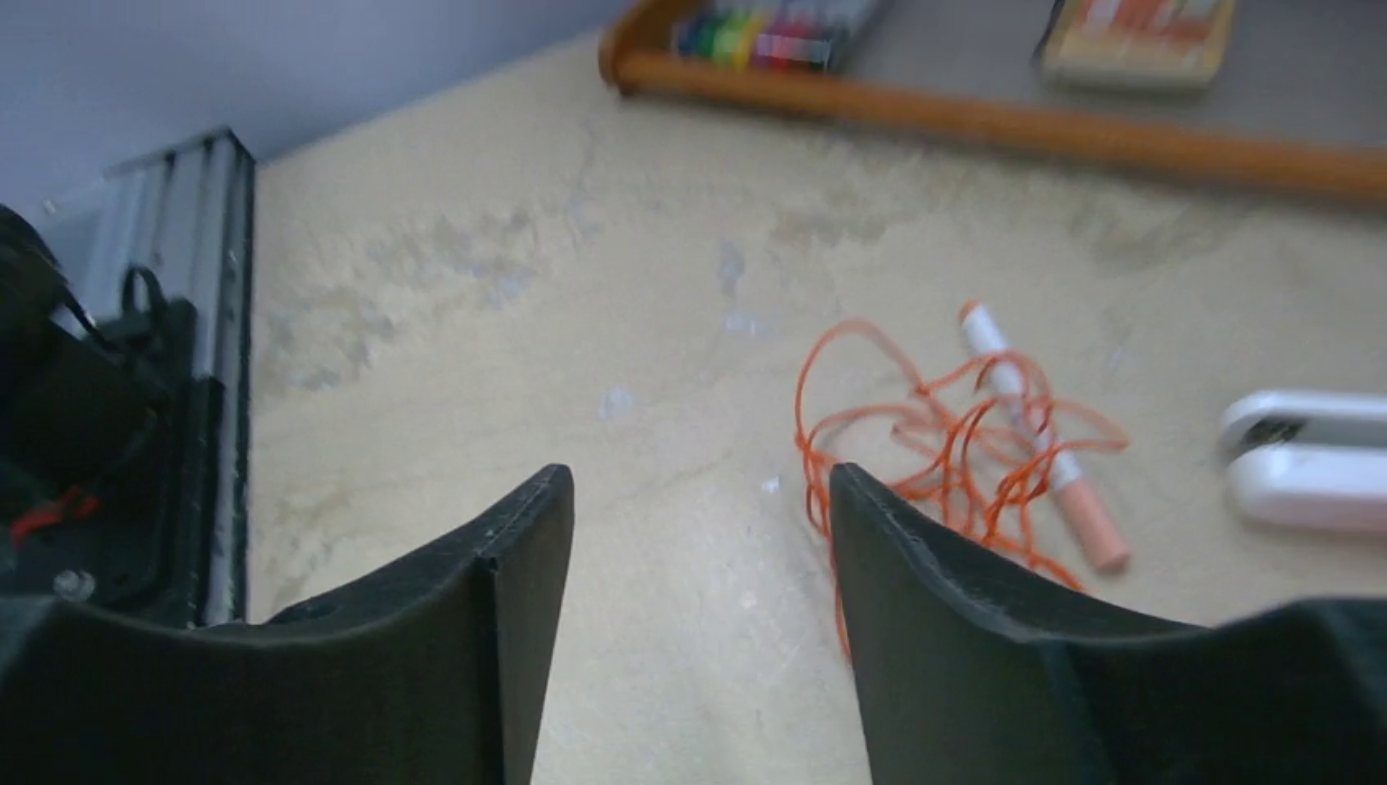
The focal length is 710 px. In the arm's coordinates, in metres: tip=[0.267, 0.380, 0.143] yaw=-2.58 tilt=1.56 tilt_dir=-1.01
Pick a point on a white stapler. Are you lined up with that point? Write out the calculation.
White stapler: pixel (1302, 437)
Going straight down, the gripper lands at: (771, 668)
Offset right in the picture: about 0.186 m
Offset up in the picture: about 0.055 m
Picture right, in the arm's axes = (cos(yaw), sin(yaw)) = (cos(-2.58), sin(-2.58)) = (-0.846, -0.533)
Picture up, in the arm's axes = (-sin(yaw), cos(yaw)) = (0.533, -0.846)
Move = offset right * picture right + offset up * picture up = 0.186 * (-0.846, -0.533) + 0.055 * (0.533, -0.846) = (-0.128, -0.146) m
Goal = tip + move = (0.267, 0.380) + (-0.128, -0.146) = (0.139, 0.234) m
Distance to move = sqrt((-0.128)^2 + (-0.146)^2) = 0.194 m
Lined up (within 0.02 m)? 0.194 >= 0.02, so no
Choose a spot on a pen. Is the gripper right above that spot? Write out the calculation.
Pen: pixel (1072, 489)
Going straight down, the gripper lands at: (771, 668)
Offset right in the picture: about 0.114 m
Offset up in the picture: about 0.051 m
Picture right, in the arm's axes = (cos(yaw), sin(yaw)) = (cos(-2.58), sin(-2.58)) = (-0.846, -0.533)
Picture up, in the arm's axes = (-sin(yaw), cos(yaw)) = (0.533, -0.846)
Move = offset right * picture right + offset up * picture up = 0.114 * (-0.846, -0.533) + 0.051 * (0.533, -0.846) = (-0.069, -0.104) m
Goal = tip + move = (0.267, 0.380) + (-0.069, -0.104) = (0.198, 0.276) m
Distance to move = sqrt((-0.069)^2 + (-0.104)^2) = 0.125 m
Lined up (within 0.02 m)? 0.125 >= 0.02, so no
